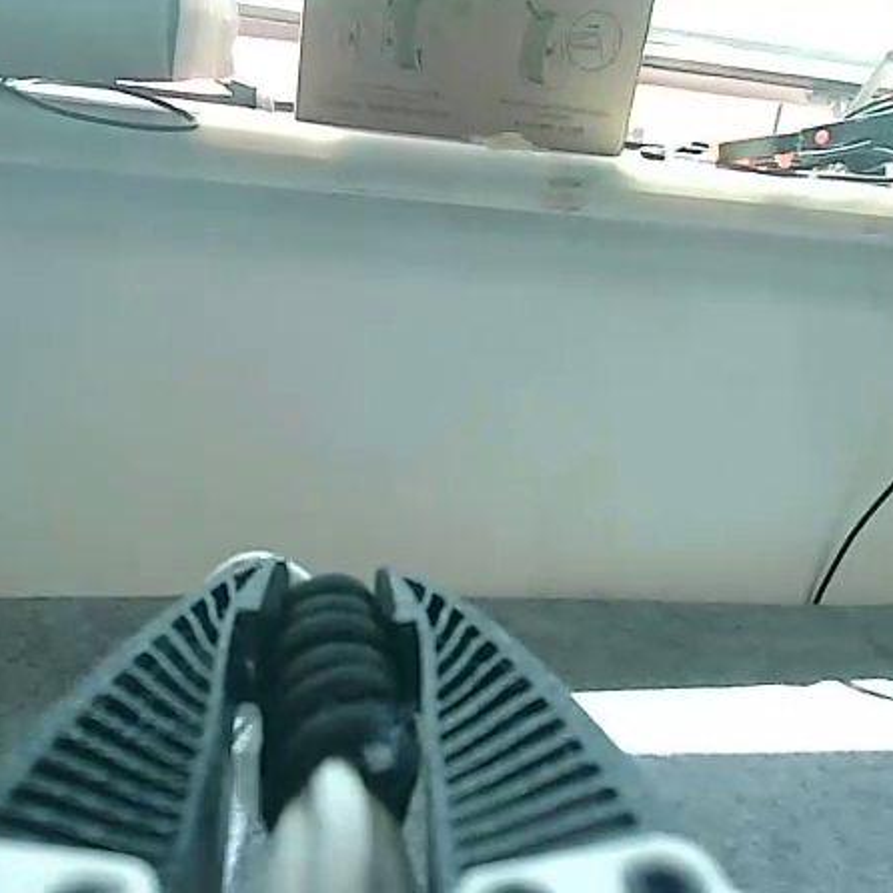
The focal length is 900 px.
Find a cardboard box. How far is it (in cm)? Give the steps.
Position in the image: (483, 35)
Edge pixels: (302, 16), (643, 44)
Size in the image = sqrt((643 - 302)^2 + (44 - 16)^2) = 342 px
Real size: about 7.4 cm
Distance from the camera = focal length * real size / size in the image = 900 * 7.4 / 342 = 19.5 cm
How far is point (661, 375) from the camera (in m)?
0.323
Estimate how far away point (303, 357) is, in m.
0.304
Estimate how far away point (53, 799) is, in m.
0.083
